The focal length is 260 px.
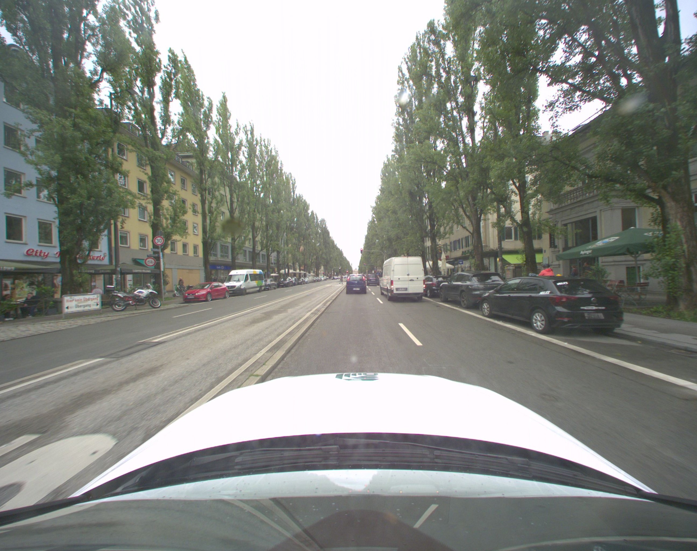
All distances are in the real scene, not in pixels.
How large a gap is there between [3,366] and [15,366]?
0.22 meters

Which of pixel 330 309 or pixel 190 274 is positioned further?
pixel 190 274

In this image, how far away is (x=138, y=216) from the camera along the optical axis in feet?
89.9

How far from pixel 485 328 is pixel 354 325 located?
375cm

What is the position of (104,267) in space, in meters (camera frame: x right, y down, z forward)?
(-18.06, -0.47, 18.93)

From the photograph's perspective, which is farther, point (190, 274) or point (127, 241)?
point (190, 274)

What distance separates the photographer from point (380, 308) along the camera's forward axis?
458 inches

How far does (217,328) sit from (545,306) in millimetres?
8618

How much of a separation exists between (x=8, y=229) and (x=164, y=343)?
2165 cm

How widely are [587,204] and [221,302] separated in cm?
2444

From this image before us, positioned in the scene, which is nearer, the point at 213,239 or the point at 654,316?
the point at 654,316

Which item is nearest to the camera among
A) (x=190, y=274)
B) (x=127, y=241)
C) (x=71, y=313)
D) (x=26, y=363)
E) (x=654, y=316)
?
(x=26, y=363)

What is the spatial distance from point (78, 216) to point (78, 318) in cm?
641

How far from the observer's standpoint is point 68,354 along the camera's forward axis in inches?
227

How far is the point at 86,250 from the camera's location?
50.1 feet

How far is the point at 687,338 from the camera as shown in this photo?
17.7ft

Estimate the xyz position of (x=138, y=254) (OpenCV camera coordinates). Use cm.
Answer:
(-2210, -196, 2686)

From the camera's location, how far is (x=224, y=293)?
2164 cm

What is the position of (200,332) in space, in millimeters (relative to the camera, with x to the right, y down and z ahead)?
(-3976, 1516, 6790)

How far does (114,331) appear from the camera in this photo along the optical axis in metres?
8.50

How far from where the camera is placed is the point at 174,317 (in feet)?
36.9

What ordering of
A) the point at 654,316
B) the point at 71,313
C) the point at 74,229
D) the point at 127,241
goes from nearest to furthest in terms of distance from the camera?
the point at 654,316 → the point at 71,313 → the point at 74,229 → the point at 127,241

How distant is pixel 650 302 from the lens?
382 inches
